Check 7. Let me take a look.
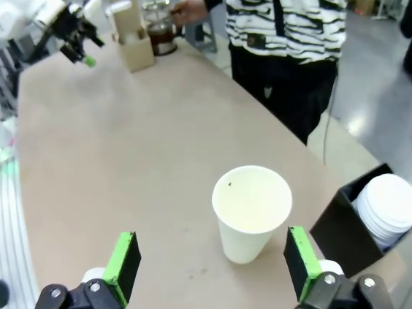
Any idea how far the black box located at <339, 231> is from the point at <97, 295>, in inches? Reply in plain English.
I get 13.6 inches.
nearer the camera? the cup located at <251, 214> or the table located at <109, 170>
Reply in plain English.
Going with the cup.
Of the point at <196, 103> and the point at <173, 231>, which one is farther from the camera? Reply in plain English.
The point at <196, 103>, it's more distant.
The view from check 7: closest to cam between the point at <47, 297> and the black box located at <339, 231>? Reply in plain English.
the point at <47, 297>
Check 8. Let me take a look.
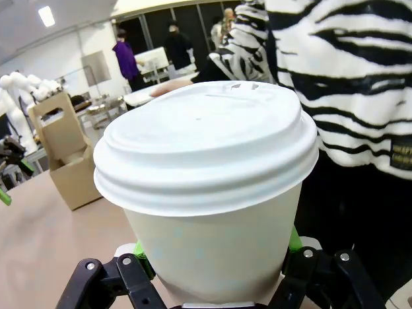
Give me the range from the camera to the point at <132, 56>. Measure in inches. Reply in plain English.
About 141.7 inches from the camera.
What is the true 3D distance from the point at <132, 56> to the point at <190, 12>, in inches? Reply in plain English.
They're about 120.3 inches apart.
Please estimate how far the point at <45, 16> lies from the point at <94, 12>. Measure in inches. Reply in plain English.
Straight line: 51.8 inches.
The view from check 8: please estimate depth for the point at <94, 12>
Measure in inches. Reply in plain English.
The depth is 157.0 inches.
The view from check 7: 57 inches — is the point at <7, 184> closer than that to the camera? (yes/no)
Yes
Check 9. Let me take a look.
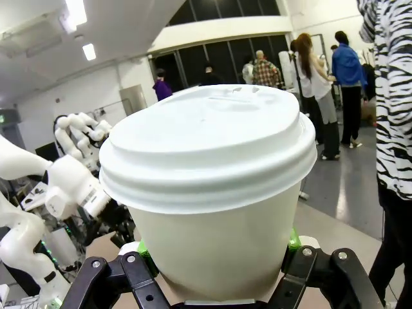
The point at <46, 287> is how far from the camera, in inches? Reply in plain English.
Around 25.1 inches.
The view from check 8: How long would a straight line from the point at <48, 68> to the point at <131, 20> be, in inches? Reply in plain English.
That's roughly 92.3 inches.
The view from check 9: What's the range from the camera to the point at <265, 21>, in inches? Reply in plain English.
Close to 236.7 inches.
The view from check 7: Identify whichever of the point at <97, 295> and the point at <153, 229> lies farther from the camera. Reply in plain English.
The farther one is the point at <153, 229>.
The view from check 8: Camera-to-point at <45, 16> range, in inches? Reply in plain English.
114.0 inches.
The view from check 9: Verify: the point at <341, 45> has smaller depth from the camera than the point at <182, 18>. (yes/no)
Yes
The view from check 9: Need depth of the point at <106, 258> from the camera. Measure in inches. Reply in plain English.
30.5 inches.
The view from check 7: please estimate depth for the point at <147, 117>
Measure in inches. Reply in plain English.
I'd estimate 24.3 inches.
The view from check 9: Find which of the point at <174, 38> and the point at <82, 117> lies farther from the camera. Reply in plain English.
The point at <174, 38> is further away.
